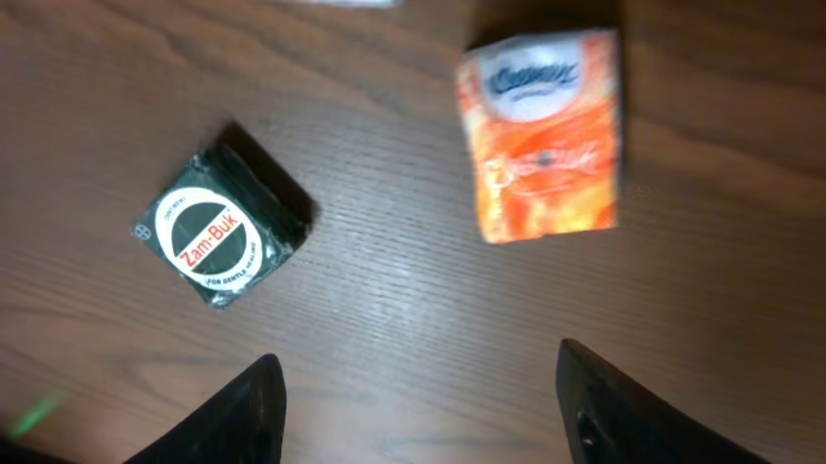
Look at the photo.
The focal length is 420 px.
If the camera turned toward the orange packet near <537, 81> and badly overshot, from which edge of the view would the orange packet near <537, 81> leave, left or right?
Left.

If this photo were printed as a transparency, would the orange packet near <537, 81> appear on the right or left when viewed face-up?
Right.

